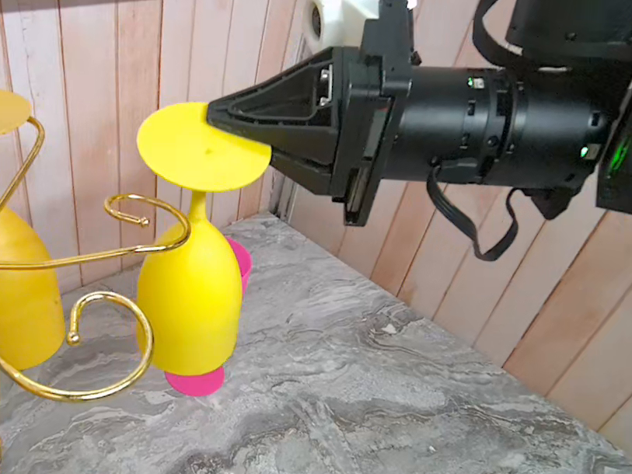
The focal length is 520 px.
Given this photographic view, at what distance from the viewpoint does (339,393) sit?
663mm

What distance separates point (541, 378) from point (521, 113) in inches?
24.45

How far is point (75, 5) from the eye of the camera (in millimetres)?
573

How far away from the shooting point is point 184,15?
70.0 cm

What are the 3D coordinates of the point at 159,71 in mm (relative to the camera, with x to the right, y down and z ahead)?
(-211, -203, 702)

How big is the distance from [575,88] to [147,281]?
26.2 cm

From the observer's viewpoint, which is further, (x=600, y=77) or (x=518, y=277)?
(x=518, y=277)

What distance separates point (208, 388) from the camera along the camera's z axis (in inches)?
23.90

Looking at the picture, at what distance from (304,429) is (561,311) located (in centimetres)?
40.1

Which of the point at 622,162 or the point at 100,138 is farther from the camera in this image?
the point at 100,138

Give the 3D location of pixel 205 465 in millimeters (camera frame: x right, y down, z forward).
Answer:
(-116, 228, 522)

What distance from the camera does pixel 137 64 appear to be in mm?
669

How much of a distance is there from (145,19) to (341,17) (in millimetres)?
392

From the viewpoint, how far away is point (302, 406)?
627 mm

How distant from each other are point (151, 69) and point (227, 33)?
0.436ft

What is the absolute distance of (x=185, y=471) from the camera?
0.510 meters

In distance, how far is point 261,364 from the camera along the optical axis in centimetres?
66.6

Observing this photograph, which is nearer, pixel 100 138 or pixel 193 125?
pixel 193 125

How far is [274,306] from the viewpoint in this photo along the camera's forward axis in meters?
0.765

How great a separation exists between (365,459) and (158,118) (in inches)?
17.30

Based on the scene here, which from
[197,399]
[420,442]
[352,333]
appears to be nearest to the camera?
[197,399]

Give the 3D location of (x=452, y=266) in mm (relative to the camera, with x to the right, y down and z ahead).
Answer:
(196, 49, 875)

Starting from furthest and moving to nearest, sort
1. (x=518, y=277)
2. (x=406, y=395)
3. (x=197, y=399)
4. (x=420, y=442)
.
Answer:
(x=518, y=277)
(x=406, y=395)
(x=420, y=442)
(x=197, y=399)
